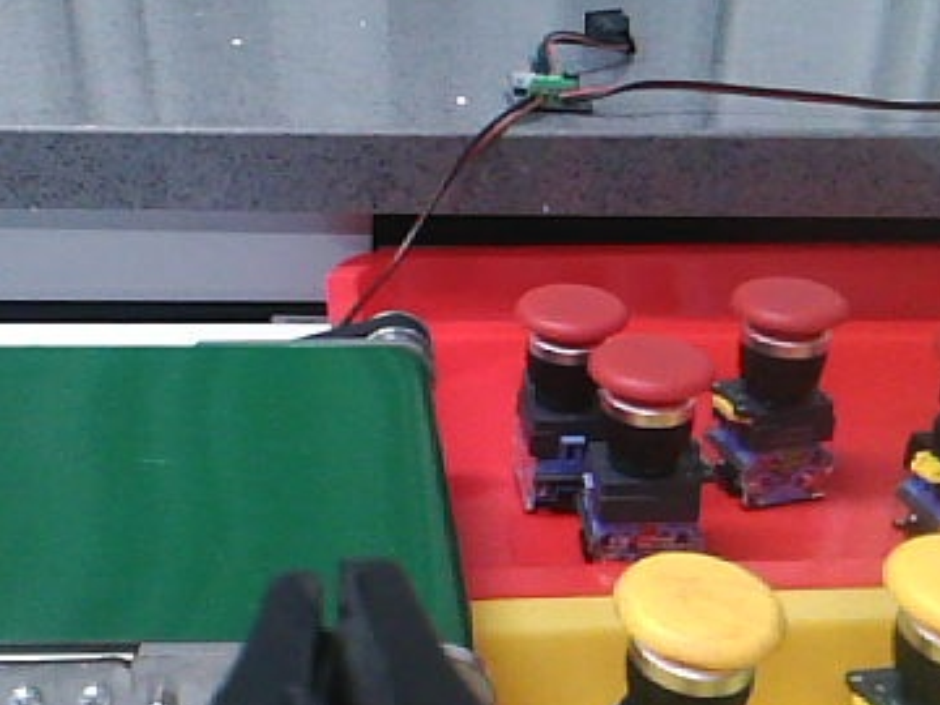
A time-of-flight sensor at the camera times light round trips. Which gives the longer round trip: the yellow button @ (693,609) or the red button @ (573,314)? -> The red button
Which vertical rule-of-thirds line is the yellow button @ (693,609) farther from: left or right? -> Left
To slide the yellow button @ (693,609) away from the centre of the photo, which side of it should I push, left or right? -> Left
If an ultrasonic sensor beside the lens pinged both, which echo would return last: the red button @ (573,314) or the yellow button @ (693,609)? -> The red button
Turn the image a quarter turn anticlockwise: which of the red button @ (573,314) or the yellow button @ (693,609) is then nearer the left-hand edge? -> The red button
